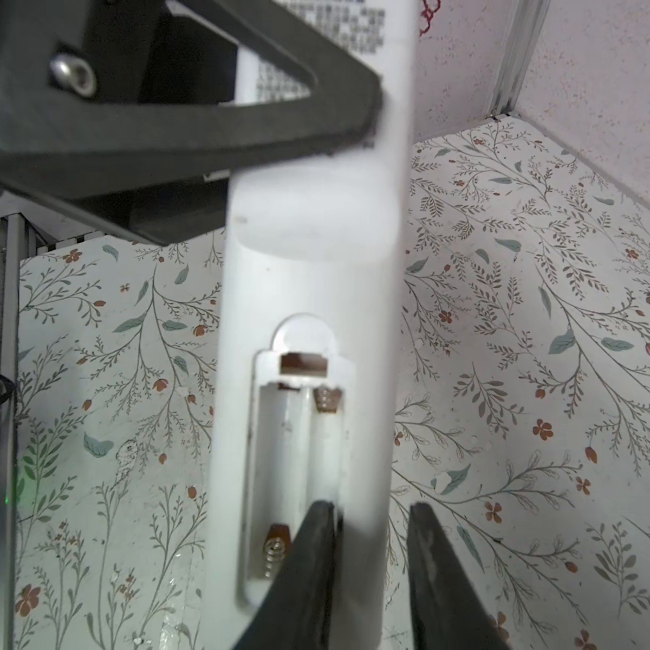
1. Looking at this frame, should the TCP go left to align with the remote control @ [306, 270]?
yes
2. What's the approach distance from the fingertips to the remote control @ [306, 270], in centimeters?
2.4 centimeters or so.
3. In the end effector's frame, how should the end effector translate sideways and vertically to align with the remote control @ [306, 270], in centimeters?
The gripper should go 1.5 centimeters to the left and 5.7 centimeters up.
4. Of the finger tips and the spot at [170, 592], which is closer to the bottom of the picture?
The spot at [170, 592] is closer to the bottom edge than the finger tips.
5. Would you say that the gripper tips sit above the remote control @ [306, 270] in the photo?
No.
